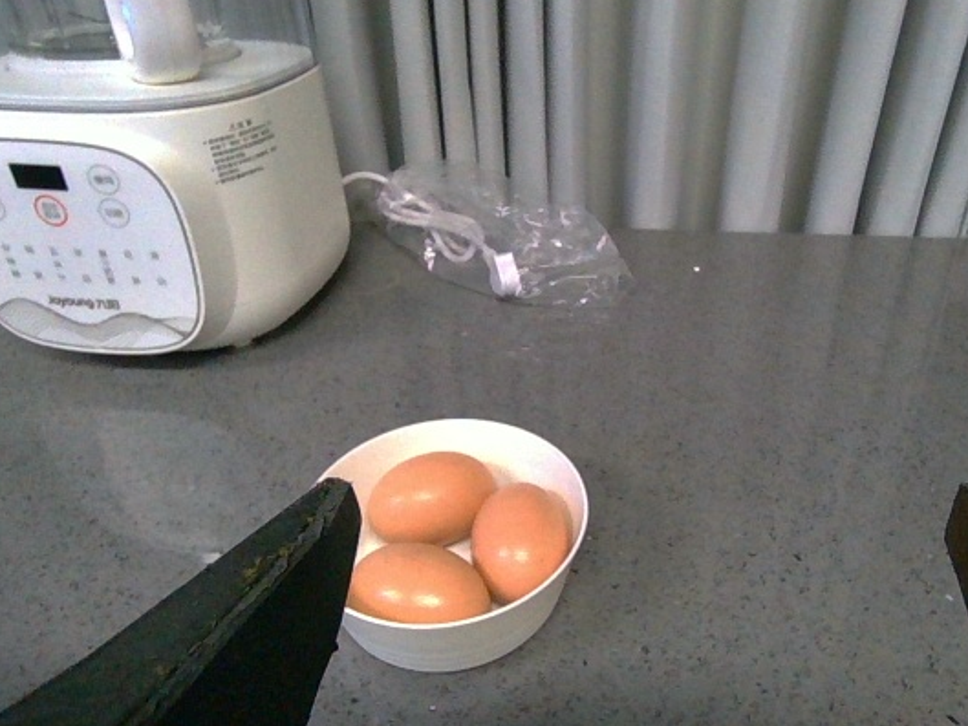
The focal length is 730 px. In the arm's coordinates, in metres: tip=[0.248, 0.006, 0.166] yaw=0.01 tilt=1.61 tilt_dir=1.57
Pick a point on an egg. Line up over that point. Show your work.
Egg: pixel (427, 500)
Where the gripper would land: below the image
Offset right in the image ≈ -0.077 m
Offset up in the image ≈ 0.172 m
Image right, in the arm's axes = (cos(yaw), sin(yaw)) = (cos(0.01), sin(0.01)) = (1.000, 0.010)
Image up, in the arm's axes = (-sin(yaw), cos(yaw)) = (-0.010, 1.000)
Move = offset right * image right + offset up * image up = -0.077 * (1.000, 0.010) + 0.172 * (-0.010, 1.000) = (-0.079, 0.171) m
New position = tip + move = (0.248, 0.006) + (-0.079, 0.171) = (0.169, 0.177) m
Distance to move = sqrt((-0.079)^2 + 0.171^2) = 0.188 m
Lined up before the move (within 0.02 m)? 0.188 >= 0.02, so no
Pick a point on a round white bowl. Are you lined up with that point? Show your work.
Round white bowl: pixel (516, 454)
Where the gripper would land: below the image
Offset right in the image ≈ -0.041 m
Offset up in the image ≈ 0.206 m
Image right, in the arm's axes = (cos(yaw), sin(yaw)) = (cos(0.01), sin(0.01)) = (1.000, 0.010)
Image up, in the arm's axes = (-sin(yaw), cos(yaw)) = (-0.010, 1.000)
Move = offset right * image right + offset up * image up = -0.041 * (1.000, 0.010) + 0.206 * (-0.010, 1.000) = (-0.043, 0.206) m
New position = tip + move = (0.248, 0.006) + (-0.043, 0.206) = (0.205, 0.212) m
Distance to move = sqrt((-0.043)^2 + 0.206^2) = 0.210 m
Lined up (within 0.02 m)? 0.210 >= 0.02, so no
